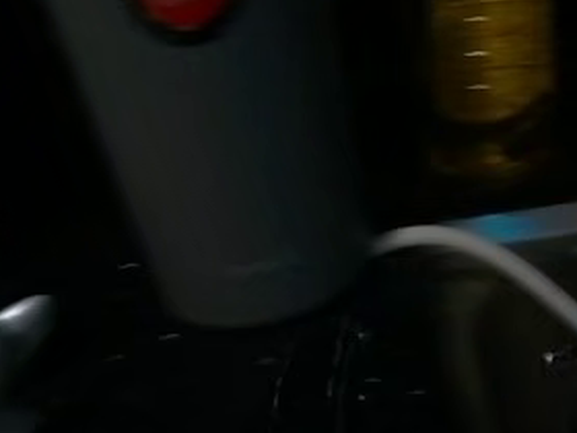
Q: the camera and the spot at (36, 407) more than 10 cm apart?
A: yes
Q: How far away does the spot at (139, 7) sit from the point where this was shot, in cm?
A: about 31.7 cm
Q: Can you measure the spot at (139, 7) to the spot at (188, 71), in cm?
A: about 3.0 cm
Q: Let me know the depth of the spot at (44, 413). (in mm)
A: about 345 mm
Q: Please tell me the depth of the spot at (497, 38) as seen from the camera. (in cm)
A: about 47.6 cm
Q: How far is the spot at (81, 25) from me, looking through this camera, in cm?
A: about 33.1 cm
